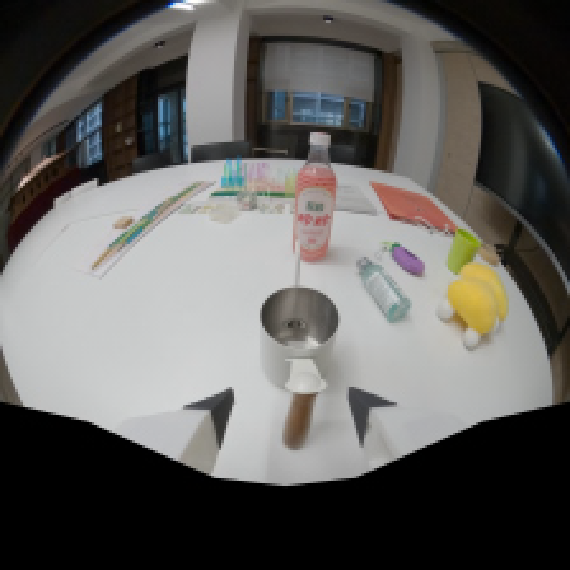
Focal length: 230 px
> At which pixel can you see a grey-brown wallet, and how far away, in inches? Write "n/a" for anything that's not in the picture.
n/a
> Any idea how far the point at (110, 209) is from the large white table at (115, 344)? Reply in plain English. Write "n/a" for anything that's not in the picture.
My estimate is 29.2 in.
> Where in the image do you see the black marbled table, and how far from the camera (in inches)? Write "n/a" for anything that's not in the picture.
n/a
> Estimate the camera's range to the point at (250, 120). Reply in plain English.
The camera is 132.8 in from the point at (250, 120).
